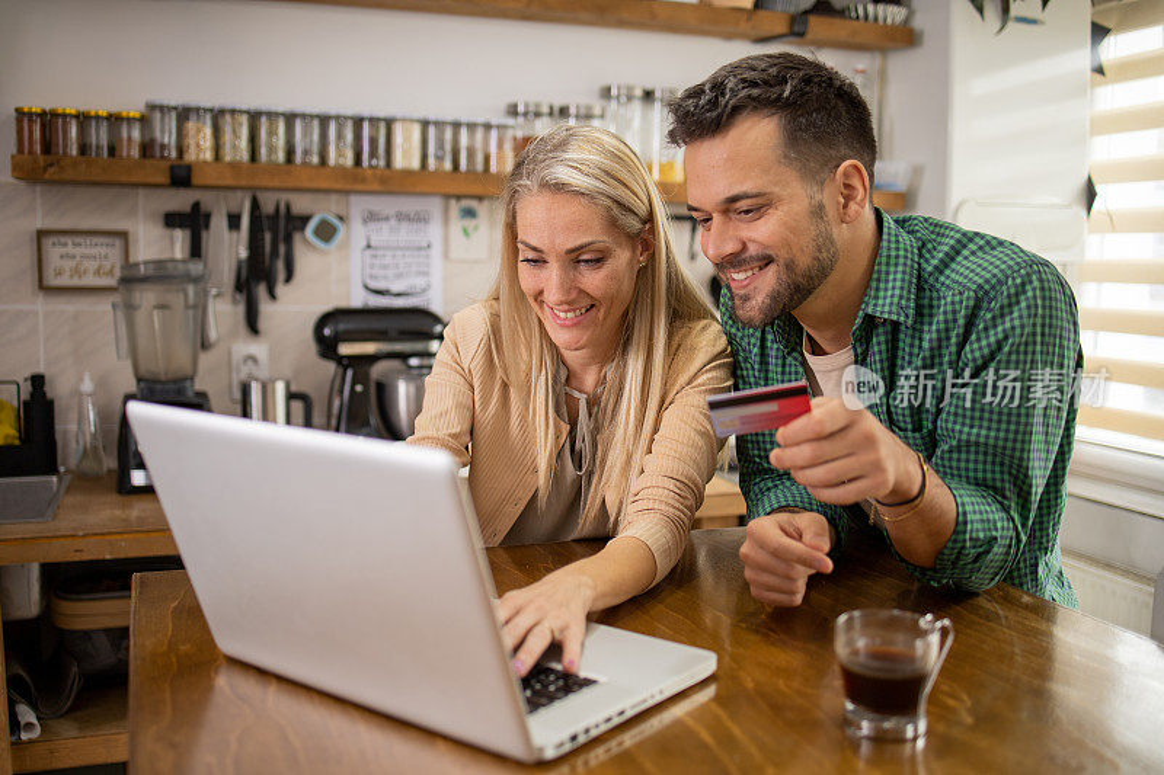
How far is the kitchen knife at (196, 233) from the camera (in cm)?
261.3
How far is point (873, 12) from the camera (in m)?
3.021
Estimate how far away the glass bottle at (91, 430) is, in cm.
250.8
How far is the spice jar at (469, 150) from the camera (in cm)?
269.7
